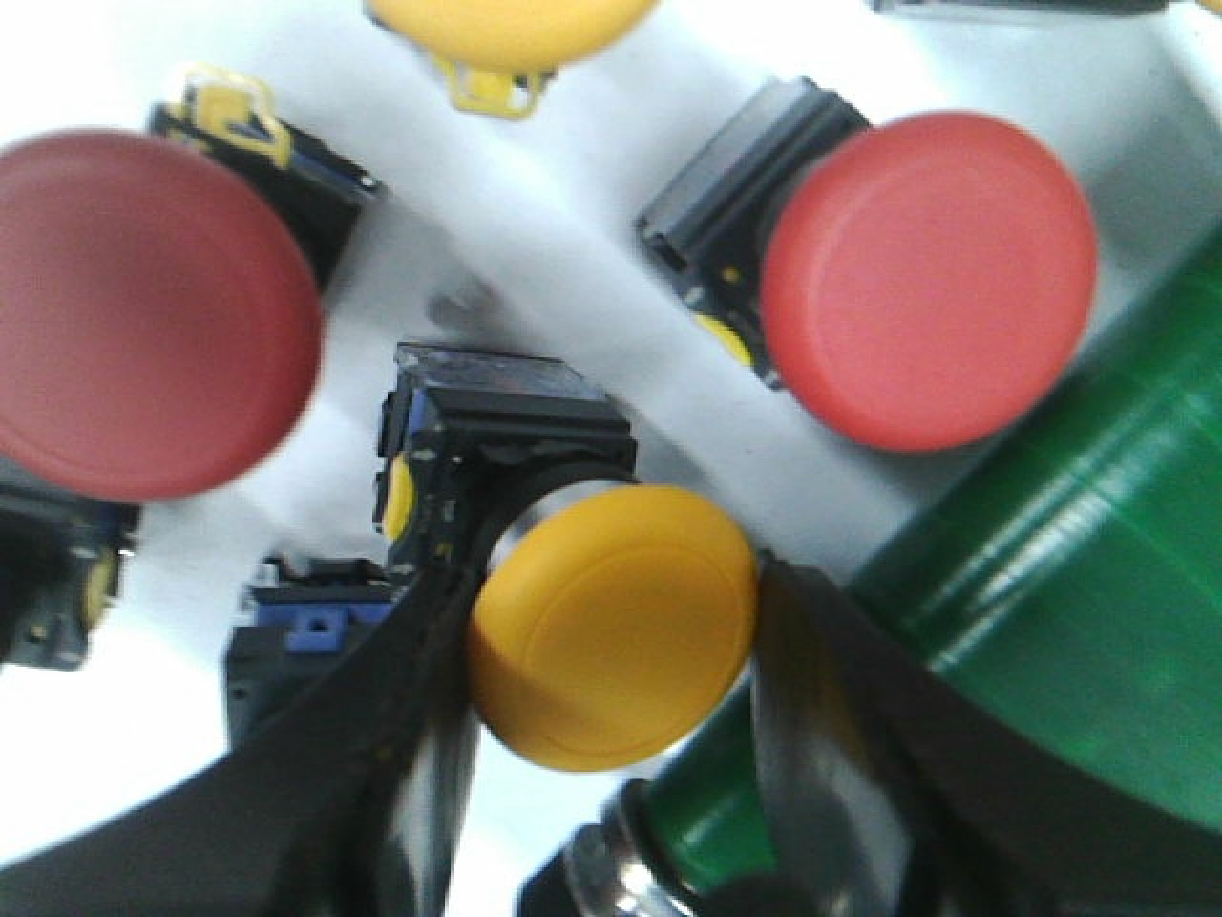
### Would a small pan to the right move the red button at pixel (927, 295) closer to the edge of the picture?
no

### In top-left-origin pixel coordinates, is the y of the red button at pixel (927, 295) minus the y of the yellow button at pixel (613, 629) positive or negative?
negative

### From the camera's view, a person staring at the red button at pixel (927, 295) hears 'look at the yellow button at pixel (613, 629)'. Which way do they turn, left or right?
left

